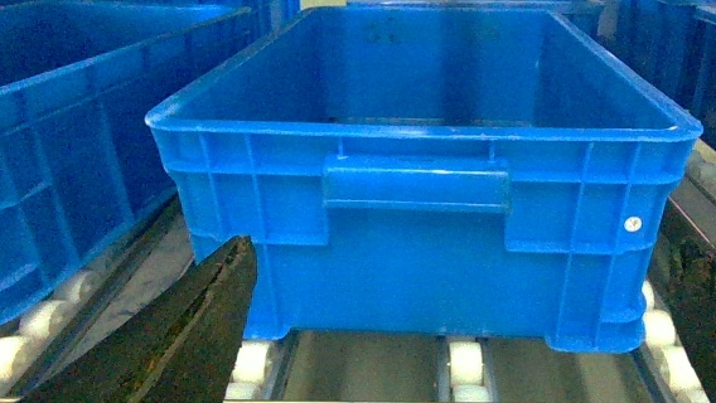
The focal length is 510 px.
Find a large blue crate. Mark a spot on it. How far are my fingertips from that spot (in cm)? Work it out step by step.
Where the fingertips would meet: at (457, 255), depth ≈ 10.1 cm
Large blue crate: at (433, 171), depth ≈ 26.9 cm
Ahead = object depth − fingertip depth = 26.9 − 10.1 = 16.8 cm
Right of the fingertips ≈ 0.2 cm
Down from the fingertips ≈ -0.7 cm
Straight-line distance = √(ahead² + right² + down²) = √(16.8² + 0.2² + (-0.7)²) = 16.8 cm
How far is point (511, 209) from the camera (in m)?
0.282
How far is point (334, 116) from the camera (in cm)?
70.3
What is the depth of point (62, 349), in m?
0.355
